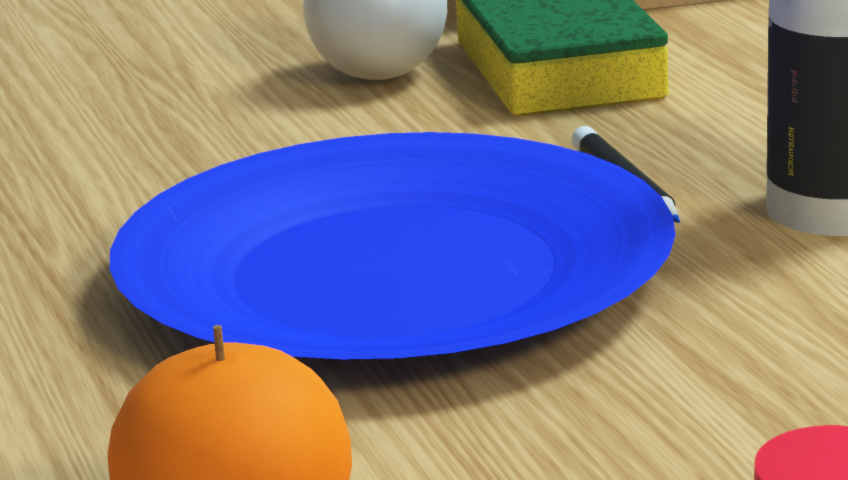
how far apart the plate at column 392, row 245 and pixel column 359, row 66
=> 7.2 inches
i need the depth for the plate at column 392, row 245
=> 33.4 inches
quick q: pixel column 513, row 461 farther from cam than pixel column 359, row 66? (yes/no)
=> no
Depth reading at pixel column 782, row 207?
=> 33.6 inches
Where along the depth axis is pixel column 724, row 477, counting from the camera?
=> 26.8 inches
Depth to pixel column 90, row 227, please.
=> 35.0 inches
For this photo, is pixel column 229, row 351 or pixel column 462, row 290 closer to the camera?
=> pixel column 229, row 351
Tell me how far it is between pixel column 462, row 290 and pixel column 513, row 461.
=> 4.8 inches
